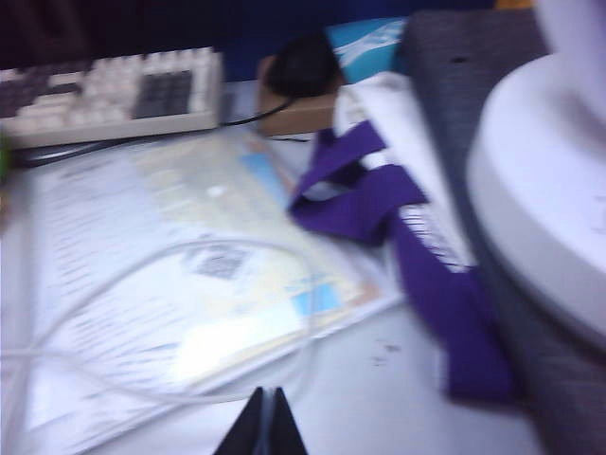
What's the range from the camera to pixel x=46, y=281? Roughly is fine.
30 cm.
What's the range from the camera to the sleeved sheet seen at x=190, y=275? Roughly is fine.
29 cm.
What's the range from the camera to pixel x=335, y=258? Roughly is fine.
29 cm.
What's the range from the camera to pixel x=472, y=86? Roughly is fine.
30 cm.
What's the range from the camera to pixel x=380, y=121? Roughly is fine.
31 cm.
